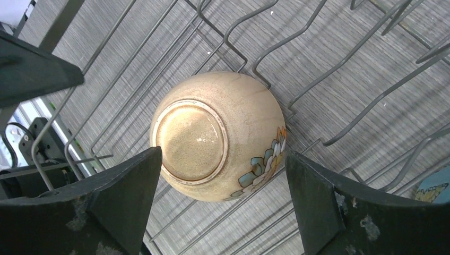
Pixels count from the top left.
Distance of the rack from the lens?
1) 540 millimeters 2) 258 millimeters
2
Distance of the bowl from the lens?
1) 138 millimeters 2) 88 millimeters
1
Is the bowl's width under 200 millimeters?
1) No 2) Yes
2
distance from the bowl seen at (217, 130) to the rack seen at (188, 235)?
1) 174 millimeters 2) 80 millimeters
1
